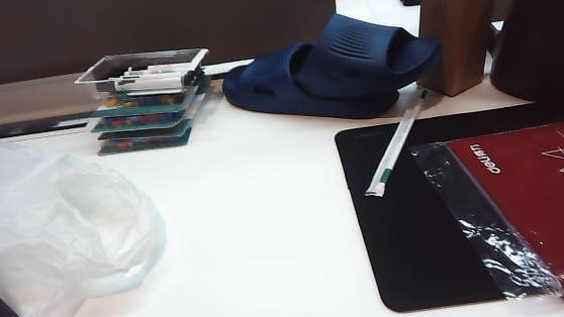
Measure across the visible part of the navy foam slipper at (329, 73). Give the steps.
Real span ≈ 13.2 cm
Edge pixels: (327, 115), (334, 14)
Span in the image = √((334 - 327)² + (115 - 14)²) = 101 px
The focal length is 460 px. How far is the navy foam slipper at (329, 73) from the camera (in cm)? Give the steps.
Distance from the camera = focal length × real span / span in the image = 460 × 13.2 / 101 = 60.1 cm
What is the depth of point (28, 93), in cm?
79.1
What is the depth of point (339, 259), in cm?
42.1
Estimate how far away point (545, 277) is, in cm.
36.7
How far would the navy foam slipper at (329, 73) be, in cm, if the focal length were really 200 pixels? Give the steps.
Distance from the camera = focal length × real span / span in the image = 200 × 13.2 / 101 = 26.1 cm
